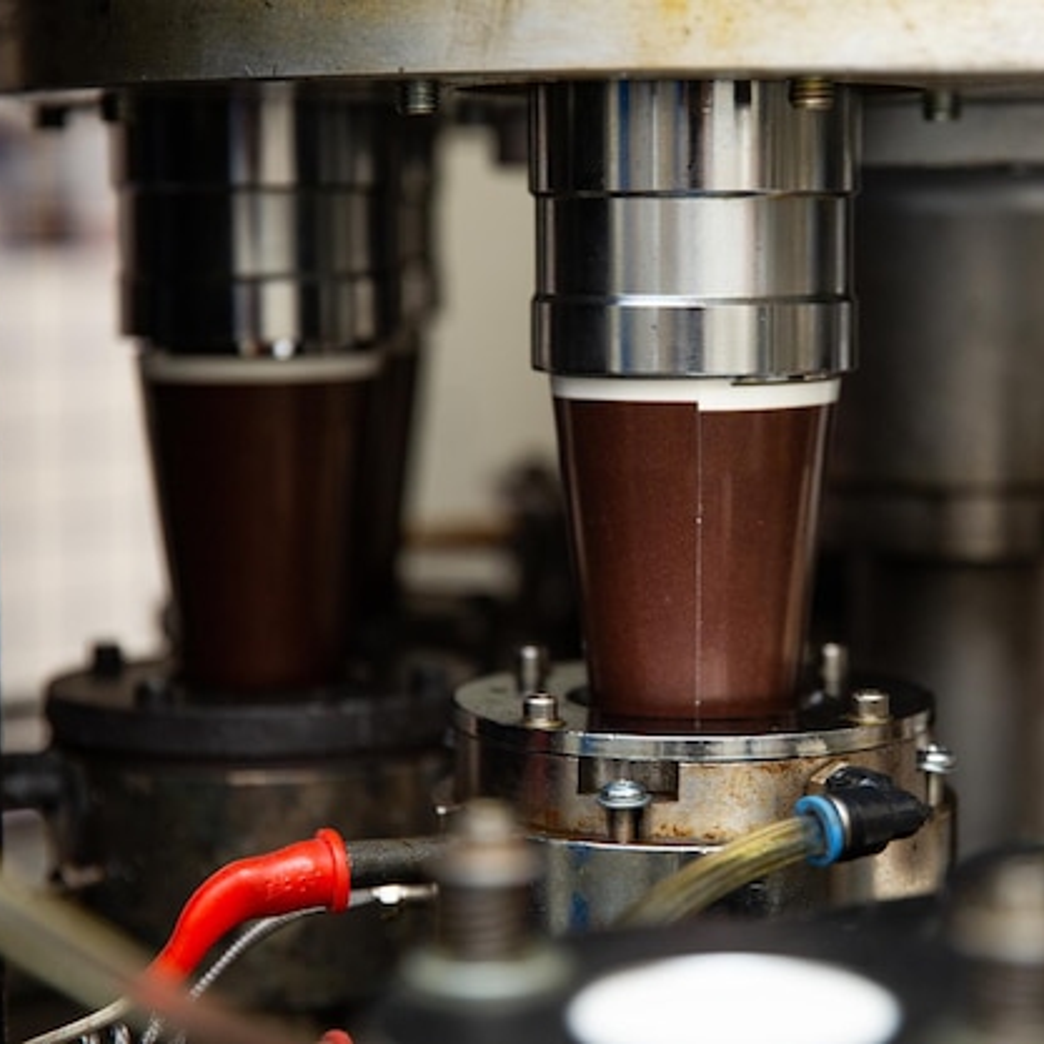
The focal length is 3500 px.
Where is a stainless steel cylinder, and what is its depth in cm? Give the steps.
Location: (982, 361)
Edges: (942, 557), (1017, 181)
Apparent span = sqrt((1017 - 942)^2 + (557 - 181)^2) = 383 px
Physical span ≈ 13.9 cm
Distance = focal length * physical span / apparent span = 3500 * 13.9 / 383 = 127.0 cm
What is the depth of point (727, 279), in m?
0.928
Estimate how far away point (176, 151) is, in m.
1.137
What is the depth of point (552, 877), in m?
0.931
